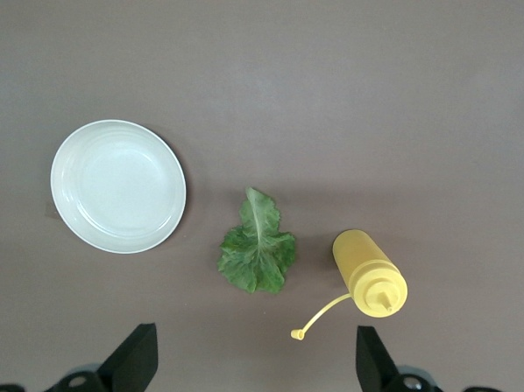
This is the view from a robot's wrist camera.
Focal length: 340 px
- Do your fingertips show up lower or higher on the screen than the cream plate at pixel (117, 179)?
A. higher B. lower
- B
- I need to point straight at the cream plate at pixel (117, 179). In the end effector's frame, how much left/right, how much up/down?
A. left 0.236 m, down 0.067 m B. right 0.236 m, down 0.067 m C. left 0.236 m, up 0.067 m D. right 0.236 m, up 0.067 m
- C
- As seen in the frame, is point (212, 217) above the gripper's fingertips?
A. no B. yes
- B
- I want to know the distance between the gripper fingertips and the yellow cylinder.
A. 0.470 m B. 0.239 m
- B
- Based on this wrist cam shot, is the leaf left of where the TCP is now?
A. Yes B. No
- A
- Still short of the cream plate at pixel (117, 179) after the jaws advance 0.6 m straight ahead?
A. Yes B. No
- B
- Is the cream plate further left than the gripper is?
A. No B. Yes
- B
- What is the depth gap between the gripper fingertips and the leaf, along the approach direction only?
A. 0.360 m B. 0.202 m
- A
